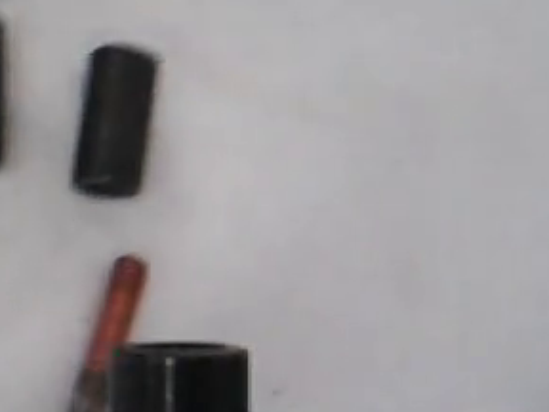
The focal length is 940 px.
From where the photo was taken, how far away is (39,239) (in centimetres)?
22.2

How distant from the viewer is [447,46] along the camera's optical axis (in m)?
0.269

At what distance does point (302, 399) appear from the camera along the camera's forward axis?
0.805 feet

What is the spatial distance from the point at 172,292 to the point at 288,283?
32mm

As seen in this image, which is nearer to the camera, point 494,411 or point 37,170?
point 37,170

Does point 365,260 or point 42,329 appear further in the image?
point 365,260

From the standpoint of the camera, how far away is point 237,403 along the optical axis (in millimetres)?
106

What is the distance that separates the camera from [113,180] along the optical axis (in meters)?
0.212

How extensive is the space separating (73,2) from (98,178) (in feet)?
0.156

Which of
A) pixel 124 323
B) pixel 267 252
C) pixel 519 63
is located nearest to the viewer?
pixel 124 323

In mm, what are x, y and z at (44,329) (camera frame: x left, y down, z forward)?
(55, 30, 221)

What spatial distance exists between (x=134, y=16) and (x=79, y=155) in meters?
0.043

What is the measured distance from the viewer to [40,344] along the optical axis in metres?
0.220

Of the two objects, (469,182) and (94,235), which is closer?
(94,235)

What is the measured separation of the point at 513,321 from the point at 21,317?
5.38 inches

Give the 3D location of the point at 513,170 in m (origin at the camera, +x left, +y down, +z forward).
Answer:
(-0.066, -0.010, 0.275)

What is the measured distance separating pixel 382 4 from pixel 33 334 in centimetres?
12.8

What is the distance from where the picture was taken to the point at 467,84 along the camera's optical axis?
0.271m

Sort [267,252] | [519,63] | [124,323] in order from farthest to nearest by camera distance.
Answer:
[519,63]
[267,252]
[124,323]

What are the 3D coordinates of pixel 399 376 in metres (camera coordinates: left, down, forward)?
(-0.033, 0.046, 0.256)

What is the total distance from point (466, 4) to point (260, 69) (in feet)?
0.212

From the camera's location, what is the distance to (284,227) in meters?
0.247

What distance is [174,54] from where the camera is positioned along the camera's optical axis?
23.8 centimetres
